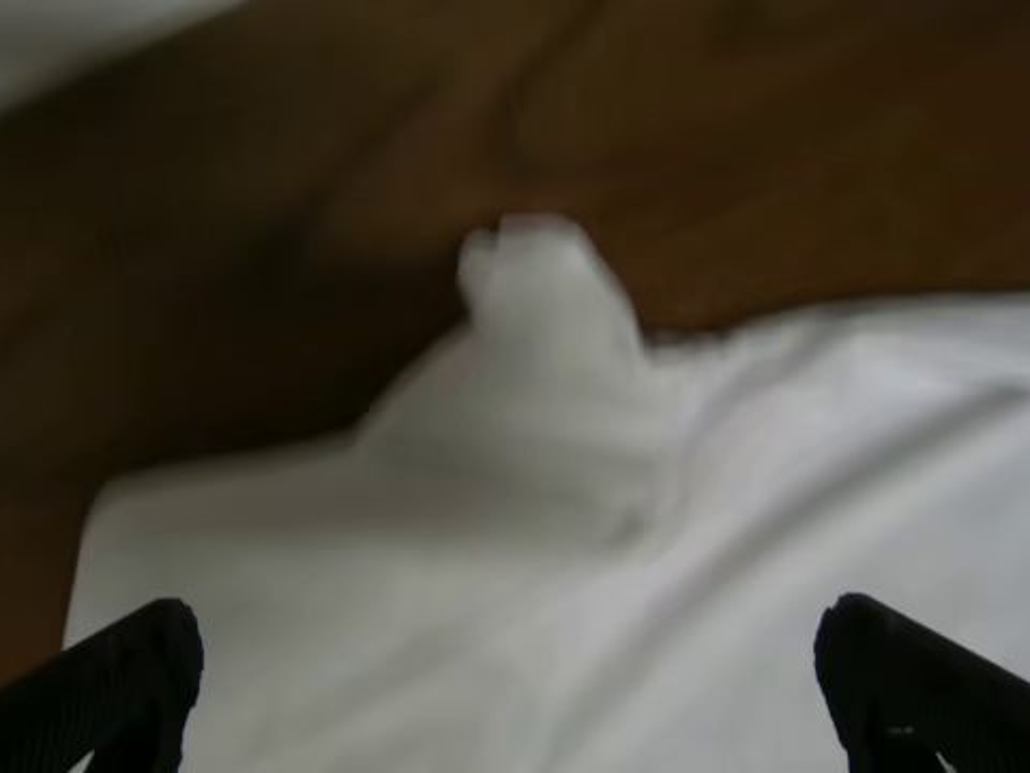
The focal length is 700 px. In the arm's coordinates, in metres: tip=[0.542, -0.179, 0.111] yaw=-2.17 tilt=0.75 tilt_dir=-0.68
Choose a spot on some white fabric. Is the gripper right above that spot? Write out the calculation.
White fabric: at (513, 582)
Where the gripper would land: (477, 615)
Offset right in the picture: about 0.010 m
Offset up in the picture: about 0.010 m
Picture right, in the arm's axes = (cos(yaw), sin(yaw)) = (cos(-2.17), sin(-2.17)) = (-0.564, -0.826)
Picture up, in the arm's axes = (-sin(yaw), cos(yaw)) = (0.826, -0.564)
Move = offset right * picture right + offset up * picture up = 0.010 * (-0.564, -0.826) + 0.010 * (0.826, -0.564) = (0.003, -0.014) m
Target = tip + move = (0.542, -0.179) + (0.003, -0.014) = (0.545, -0.193) m
Distance to move = sqrt(0.003^2 + (-0.014)^2) = 0.014 m
Lined up (within 0.02 m)? 0.014 < 0.02, so yes
